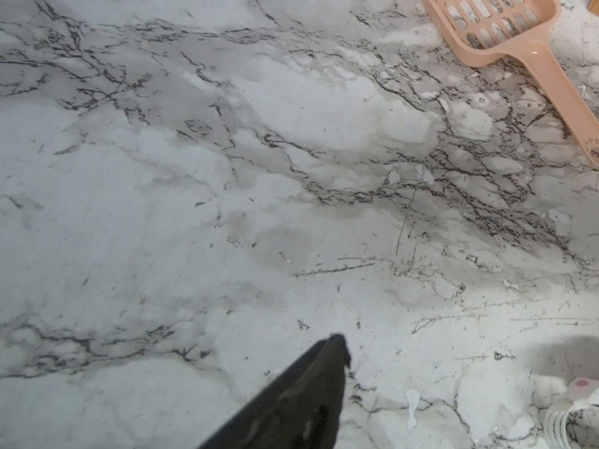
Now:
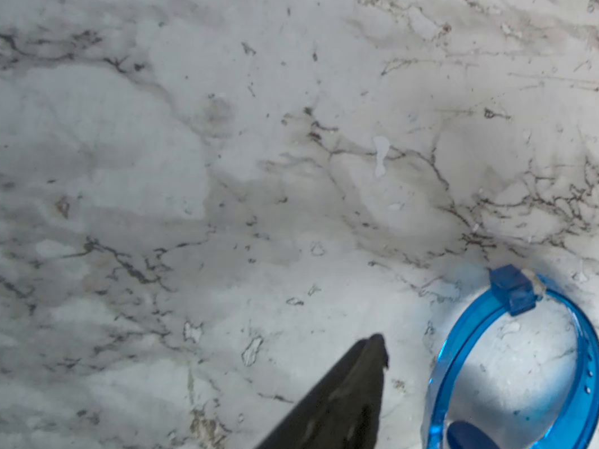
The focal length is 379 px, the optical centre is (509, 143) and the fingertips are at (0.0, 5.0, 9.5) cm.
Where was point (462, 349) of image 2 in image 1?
out of view
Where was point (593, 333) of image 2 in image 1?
out of view
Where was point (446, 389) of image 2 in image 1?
out of view
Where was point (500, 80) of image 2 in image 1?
[504, 326]
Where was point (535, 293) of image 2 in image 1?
out of view
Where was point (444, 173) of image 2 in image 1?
[465, 416]
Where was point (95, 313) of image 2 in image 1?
out of view
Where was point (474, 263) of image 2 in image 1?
out of view
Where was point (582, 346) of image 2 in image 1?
out of view
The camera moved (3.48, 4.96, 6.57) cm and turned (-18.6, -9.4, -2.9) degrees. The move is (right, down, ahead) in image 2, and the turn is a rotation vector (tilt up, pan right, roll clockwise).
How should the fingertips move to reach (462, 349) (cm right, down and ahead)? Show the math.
Same point in image 1: out of view, so can't triangulate
Depth by eye ≈ 13.1 cm
Right of the camera ≈ -1.6 cm
Down from the camera ≈ 6.7 cm
Offset = (right, down, depth) − fingertips = (-1.6, 6.7, 13.1) − (0.0, 5.0, 9.5) = (-1.6, 1.7, 3.6) cm
Is that point where the fingertips would close? no
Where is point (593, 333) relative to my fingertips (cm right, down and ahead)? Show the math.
Same point in image 1: out of view, so can't triangulate
Depth by eye ≈ 14.5 cm
Right of the camera ≈ 3.2 cm
Down from the camera ≈ 6.8 cm
Offset = (right, down, depth) − fingertips = (3.2, 6.8, 14.5) − (0.0, 5.0, 9.5) = (3.2, 1.8, 5.0) cm
Is that point where the fingertips would close? no
